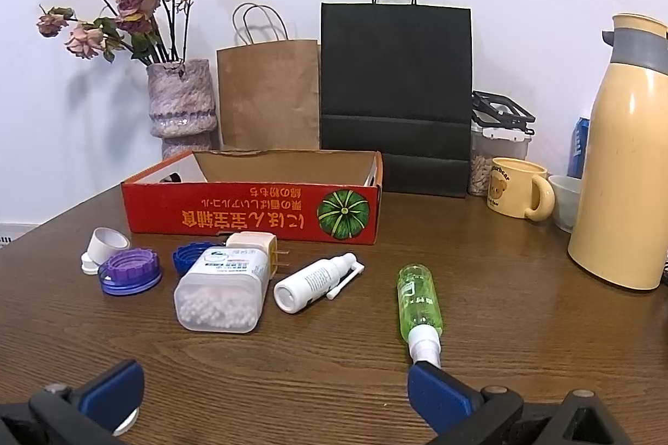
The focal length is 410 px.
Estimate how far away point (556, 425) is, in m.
0.064
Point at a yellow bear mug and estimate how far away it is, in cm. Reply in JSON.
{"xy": [520, 186], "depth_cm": 51.7}
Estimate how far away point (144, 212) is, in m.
0.505
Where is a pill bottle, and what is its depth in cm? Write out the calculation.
Location: (220, 296)
Opposite edges: (176, 287), (265, 291)
Apparent size = sqrt((265 - 176)^2 + (291 - 287)^2) = 89 px
Actual size ≈ 6.9 cm
Depth = focal length * actual size / apparent size = 410 * 6.9 / 89 = 31.8 cm
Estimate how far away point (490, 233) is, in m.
0.485
